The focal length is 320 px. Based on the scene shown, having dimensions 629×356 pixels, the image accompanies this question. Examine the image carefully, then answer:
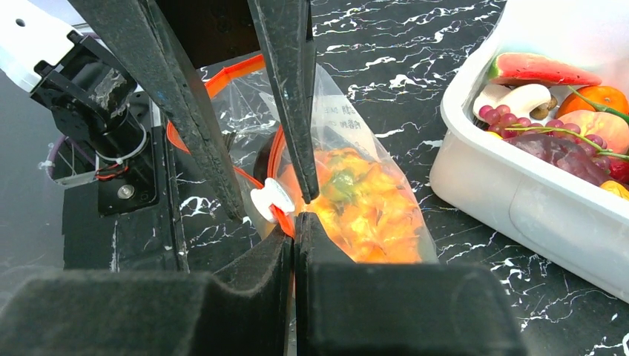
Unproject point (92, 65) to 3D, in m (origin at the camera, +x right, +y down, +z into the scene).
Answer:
(-0.223, -0.116, 0.319)

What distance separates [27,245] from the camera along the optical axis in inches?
14.52

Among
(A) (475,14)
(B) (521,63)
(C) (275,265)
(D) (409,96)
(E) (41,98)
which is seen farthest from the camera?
(A) (475,14)

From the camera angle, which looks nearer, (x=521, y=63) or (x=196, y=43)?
(x=196, y=43)

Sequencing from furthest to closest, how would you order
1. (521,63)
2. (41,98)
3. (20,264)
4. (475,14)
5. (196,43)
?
(475,14)
(521,63)
(20,264)
(41,98)
(196,43)

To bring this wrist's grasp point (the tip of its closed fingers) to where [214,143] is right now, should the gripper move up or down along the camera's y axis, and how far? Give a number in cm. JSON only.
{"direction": "up", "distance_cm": 3.0}

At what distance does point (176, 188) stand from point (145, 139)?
0.265ft

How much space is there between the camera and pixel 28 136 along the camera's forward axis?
45.0 centimetres

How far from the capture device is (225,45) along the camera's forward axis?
14.2 cm

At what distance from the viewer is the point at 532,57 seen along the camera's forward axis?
17.03 inches

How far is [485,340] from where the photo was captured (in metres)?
0.029

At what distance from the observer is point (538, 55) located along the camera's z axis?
0.441 meters

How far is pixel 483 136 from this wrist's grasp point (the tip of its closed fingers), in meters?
0.195

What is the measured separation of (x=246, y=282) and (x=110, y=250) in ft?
1.221

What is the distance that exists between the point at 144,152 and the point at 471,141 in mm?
389

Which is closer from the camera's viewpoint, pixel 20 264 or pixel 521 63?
pixel 20 264

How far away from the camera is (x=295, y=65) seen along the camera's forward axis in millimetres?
102

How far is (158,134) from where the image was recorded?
1.466 feet

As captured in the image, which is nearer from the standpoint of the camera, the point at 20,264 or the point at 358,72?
the point at 20,264

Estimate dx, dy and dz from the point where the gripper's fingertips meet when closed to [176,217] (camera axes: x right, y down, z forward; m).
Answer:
(-0.159, 0.027, 0.236)

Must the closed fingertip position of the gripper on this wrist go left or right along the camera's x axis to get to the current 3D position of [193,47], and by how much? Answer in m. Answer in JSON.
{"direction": "left", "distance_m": 0.044}

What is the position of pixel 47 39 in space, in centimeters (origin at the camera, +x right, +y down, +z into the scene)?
(-24.8, -13.1, 29.5)

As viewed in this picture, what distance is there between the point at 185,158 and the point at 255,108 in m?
0.120

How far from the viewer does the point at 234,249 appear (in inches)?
14.39

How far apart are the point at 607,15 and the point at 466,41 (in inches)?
7.74

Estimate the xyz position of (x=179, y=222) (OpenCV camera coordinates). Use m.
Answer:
(-0.162, 0.049, 0.383)

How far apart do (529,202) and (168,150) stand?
425mm
